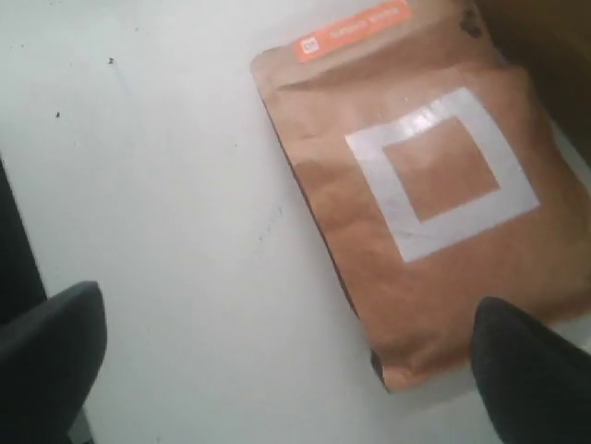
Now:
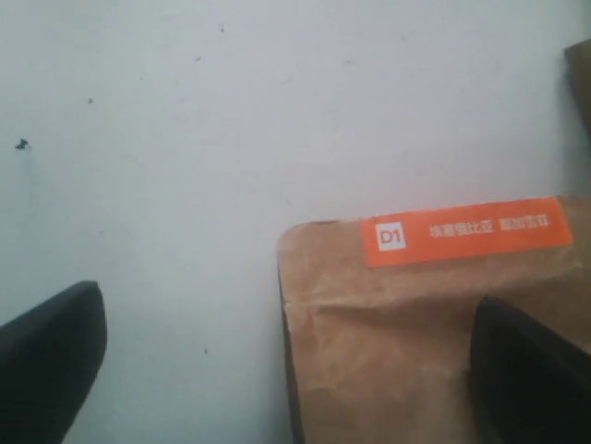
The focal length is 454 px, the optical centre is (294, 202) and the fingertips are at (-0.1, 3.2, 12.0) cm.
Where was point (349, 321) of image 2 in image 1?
[295, 90]
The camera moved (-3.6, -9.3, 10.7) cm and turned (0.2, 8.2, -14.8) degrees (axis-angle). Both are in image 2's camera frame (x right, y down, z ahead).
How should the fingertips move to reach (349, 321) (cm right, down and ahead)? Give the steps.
In image 1: (295, 90)
Lens distortion: small
With the camera's turn undone = (295, 90) rotated by (-0.2, -8.2, 14.8) degrees = (259, 87)
Shift in y = 87 - 321 = -234 px
Pixels from centre = 87 - 202 = -115 px
Depth = (focal length * move down - pixels from centre * move ahead) / shift = (454 * (-9.3) - (-115) * 10.7) / (-234) = (-4222.2 - (-1230.5)) / (-234) = -2991.7 / (-234) = 12.8 cm
Right of the camera = (x - centre x) * depth / focal length = (349 - 294) * 12.8 / 454 = 1.6 cm
Down from the camera = (y - centre y) * depth / focal length = (321 - 202) * 12.8 / 454 = 3.4 cm
Offset = (right, down, depth) - fingertips = (1.6, 3.4, 12.8) - (-0.1, 3.2, 12.0) = (1.7, 0.2, 0.8) cm
Is that point where the fingertips would close? maybe
